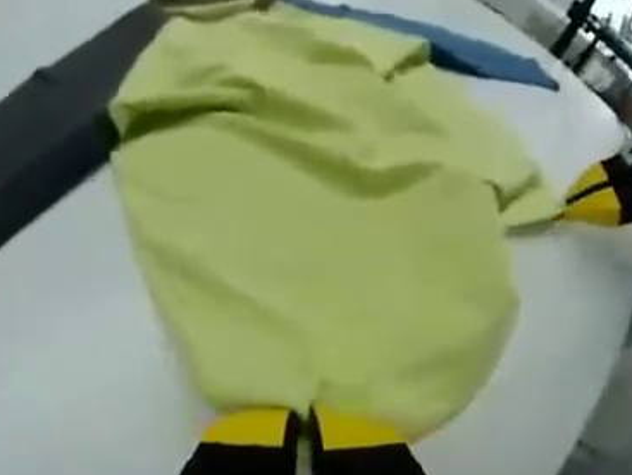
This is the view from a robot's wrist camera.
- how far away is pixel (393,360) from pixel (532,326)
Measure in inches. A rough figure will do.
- 4 in
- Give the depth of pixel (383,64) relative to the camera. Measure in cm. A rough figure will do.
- 27 cm
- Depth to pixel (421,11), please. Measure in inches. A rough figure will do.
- 18 in
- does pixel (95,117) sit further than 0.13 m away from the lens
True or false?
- True
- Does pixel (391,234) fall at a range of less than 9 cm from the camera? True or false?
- False
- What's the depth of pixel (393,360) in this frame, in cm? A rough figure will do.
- 15 cm
